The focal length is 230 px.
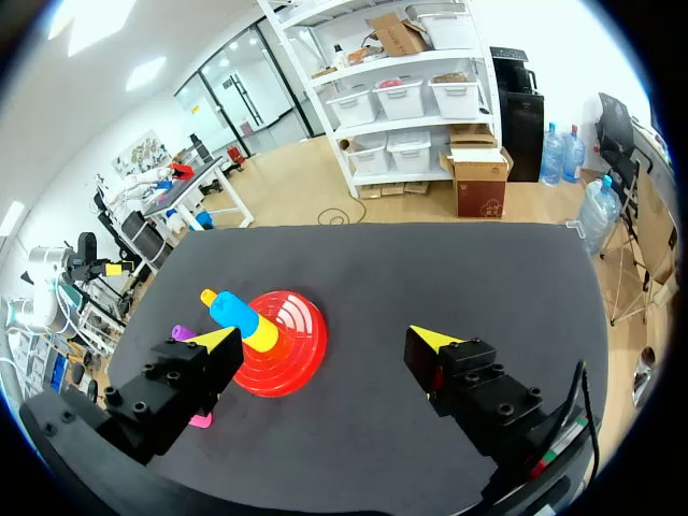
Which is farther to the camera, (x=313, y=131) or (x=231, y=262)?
(x=313, y=131)

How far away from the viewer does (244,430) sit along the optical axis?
9.34 inches

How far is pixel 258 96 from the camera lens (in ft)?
12.20

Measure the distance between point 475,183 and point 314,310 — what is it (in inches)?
46.57

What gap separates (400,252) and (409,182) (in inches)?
57.04

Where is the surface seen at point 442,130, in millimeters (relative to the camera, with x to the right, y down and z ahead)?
(811, -885, 1356)

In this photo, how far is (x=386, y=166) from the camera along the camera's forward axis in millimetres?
1562

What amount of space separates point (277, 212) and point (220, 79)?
3960 mm

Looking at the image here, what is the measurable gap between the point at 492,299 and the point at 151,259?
2.50 metres

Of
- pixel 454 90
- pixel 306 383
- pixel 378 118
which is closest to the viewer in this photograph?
pixel 306 383

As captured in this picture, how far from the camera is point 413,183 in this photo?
5.249 ft

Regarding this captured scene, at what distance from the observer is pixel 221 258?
551 millimetres

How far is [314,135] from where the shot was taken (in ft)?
12.23

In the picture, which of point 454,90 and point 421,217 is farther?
point 421,217

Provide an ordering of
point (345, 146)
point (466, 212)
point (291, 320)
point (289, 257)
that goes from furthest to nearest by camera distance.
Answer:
point (345, 146)
point (466, 212)
point (289, 257)
point (291, 320)

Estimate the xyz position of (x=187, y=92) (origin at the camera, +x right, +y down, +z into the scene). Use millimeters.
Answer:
(-3451, -3797, 3623)

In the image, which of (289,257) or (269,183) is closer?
(289,257)

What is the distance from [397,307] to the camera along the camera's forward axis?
29.8cm

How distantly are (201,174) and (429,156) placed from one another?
6.607ft

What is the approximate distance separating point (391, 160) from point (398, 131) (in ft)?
0.80

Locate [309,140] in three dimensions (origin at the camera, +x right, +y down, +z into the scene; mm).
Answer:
(-380, -1870, 3508)

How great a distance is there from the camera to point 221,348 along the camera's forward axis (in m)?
0.09

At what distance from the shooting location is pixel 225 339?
0.09 m
